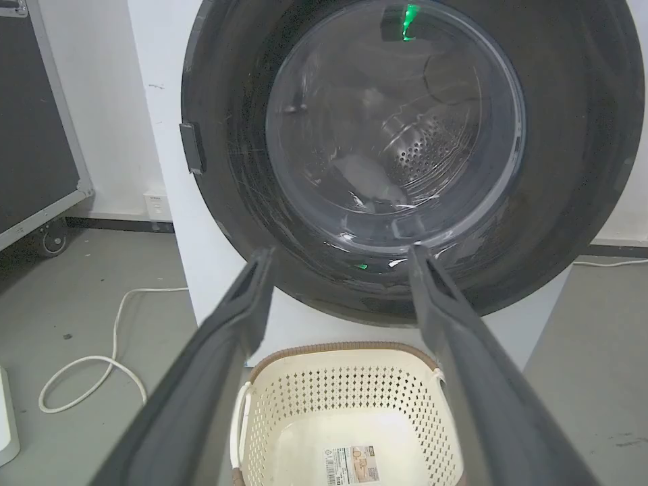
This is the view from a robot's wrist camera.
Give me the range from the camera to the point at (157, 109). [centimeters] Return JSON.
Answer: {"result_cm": 42.4}
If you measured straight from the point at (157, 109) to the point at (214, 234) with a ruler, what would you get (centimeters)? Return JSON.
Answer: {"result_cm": 18.6}
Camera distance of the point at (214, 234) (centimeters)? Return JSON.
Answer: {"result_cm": 50.9}
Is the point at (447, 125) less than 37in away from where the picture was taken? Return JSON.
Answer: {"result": true}
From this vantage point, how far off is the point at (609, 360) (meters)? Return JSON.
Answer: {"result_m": 0.684}
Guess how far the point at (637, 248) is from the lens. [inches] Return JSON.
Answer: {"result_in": 38.9}
